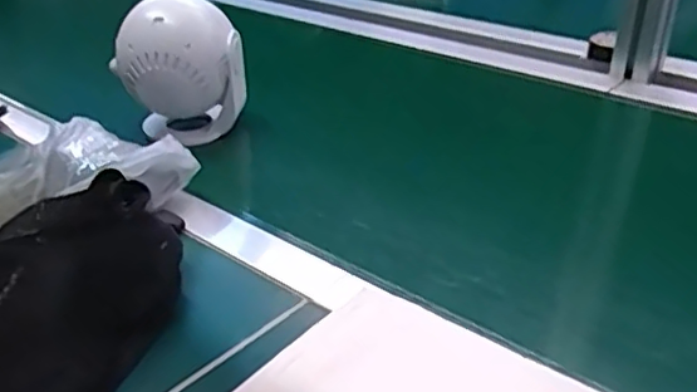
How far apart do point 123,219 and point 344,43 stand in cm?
52.6

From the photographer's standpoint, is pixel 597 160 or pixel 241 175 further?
pixel 597 160

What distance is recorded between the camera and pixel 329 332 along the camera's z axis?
18.35 inches

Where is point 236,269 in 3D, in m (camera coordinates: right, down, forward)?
(-0.085, 0.055, 0.545)

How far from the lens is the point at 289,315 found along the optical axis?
482mm

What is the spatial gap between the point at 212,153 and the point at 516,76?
361 millimetres

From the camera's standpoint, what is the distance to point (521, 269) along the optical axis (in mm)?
896

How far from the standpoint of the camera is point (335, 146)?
0.818m

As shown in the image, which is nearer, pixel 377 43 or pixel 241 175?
pixel 241 175

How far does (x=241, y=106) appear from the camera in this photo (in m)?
0.744

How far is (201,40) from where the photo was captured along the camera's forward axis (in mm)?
672

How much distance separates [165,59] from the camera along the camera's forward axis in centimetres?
66.1

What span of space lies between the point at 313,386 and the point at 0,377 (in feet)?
0.581

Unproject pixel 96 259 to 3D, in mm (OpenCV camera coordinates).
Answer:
(-153, 38, 430)

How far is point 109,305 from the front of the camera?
42.3cm

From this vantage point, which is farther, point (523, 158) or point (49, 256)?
point (523, 158)

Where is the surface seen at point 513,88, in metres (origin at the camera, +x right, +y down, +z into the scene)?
(0.181, -0.118, 0.864)

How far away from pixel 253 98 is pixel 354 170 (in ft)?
0.451

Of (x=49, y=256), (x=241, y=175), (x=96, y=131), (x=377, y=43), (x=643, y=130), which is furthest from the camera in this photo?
(x=377, y=43)

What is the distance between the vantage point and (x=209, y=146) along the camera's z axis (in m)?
0.724

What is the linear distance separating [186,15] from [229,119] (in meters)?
0.108

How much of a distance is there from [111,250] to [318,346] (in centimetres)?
14.2

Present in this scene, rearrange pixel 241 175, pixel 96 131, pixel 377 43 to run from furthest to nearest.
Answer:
1. pixel 377 43
2. pixel 241 175
3. pixel 96 131
